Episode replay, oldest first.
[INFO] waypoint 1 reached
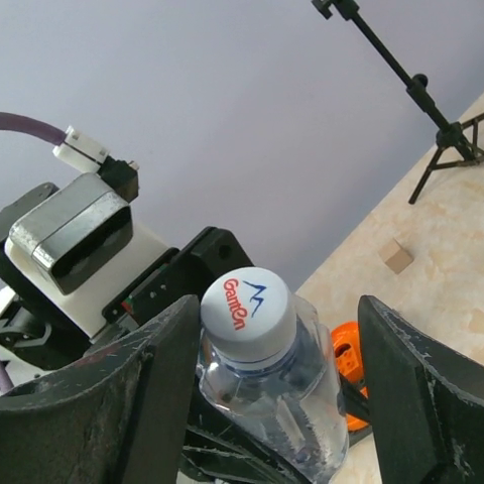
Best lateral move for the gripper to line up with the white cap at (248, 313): left.
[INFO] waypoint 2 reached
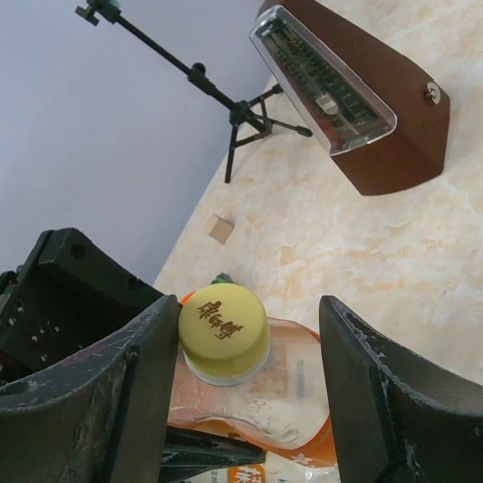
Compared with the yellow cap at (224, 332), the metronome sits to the right in the photo.
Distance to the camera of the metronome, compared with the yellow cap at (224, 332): farther.
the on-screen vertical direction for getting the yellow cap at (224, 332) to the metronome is up
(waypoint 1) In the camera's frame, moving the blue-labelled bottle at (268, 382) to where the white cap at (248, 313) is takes 0.006 meters to the left, 0.026 meters up and 0.012 meters back.
